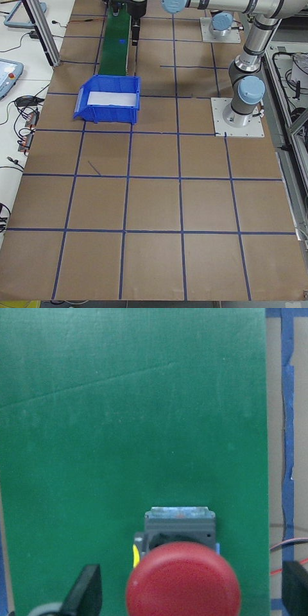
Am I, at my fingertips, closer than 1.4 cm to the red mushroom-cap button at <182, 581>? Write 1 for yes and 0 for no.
0
